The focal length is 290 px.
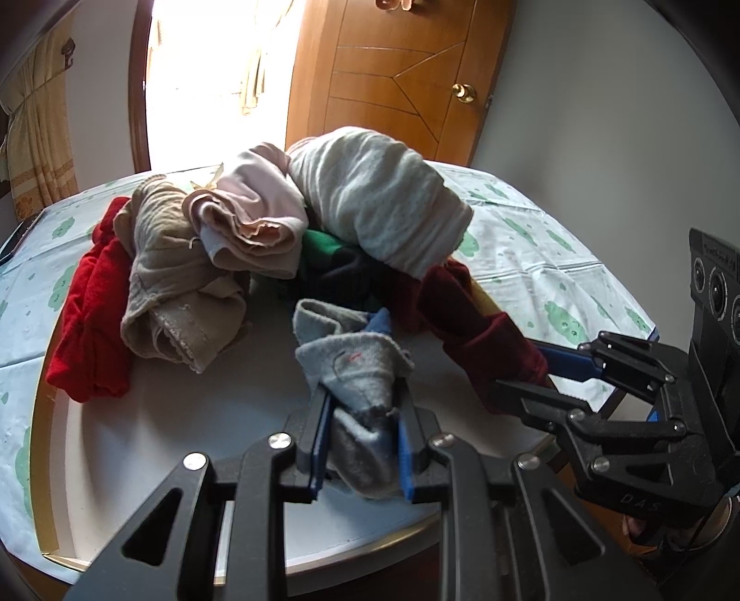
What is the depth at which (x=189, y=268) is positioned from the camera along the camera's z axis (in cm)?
12.8

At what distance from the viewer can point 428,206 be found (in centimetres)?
14.2

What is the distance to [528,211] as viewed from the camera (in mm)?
480

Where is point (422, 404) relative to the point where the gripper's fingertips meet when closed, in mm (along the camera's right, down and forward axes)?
(37, 21, 32)

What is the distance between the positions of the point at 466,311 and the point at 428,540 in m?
0.12

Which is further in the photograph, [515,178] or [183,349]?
[515,178]

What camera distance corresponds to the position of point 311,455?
0.07 m

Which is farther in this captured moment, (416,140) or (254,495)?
(416,140)

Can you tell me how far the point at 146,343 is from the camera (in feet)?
0.41

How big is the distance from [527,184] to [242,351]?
932 millimetres

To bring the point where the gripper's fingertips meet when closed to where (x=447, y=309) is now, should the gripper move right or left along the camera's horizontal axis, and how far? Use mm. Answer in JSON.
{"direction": "right", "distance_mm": 41}

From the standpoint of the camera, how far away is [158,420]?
0.12 metres

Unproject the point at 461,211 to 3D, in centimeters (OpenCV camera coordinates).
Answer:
(5.7, -5.8, 14.8)

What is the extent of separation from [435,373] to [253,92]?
9.224ft

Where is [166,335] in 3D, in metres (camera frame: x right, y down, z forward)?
(-0.102, 0.012, 0.122)

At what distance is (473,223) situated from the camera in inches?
14.25

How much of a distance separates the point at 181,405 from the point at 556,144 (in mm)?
986

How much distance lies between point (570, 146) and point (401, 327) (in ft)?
2.76

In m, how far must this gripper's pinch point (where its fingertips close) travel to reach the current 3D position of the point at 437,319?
0.05

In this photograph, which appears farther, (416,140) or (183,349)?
(416,140)

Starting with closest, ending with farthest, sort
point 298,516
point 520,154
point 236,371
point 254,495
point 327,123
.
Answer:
1. point 254,495
2. point 298,516
3. point 236,371
4. point 520,154
5. point 327,123

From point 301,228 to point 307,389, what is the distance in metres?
0.09

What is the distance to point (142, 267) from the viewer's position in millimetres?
116

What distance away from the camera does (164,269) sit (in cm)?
12.0

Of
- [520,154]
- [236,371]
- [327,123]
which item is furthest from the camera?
[327,123]

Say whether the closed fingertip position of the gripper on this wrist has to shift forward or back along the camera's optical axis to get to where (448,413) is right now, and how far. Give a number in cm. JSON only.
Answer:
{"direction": "forward", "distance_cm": 2.9}

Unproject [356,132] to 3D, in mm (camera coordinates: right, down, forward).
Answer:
(-3, -112, 151)
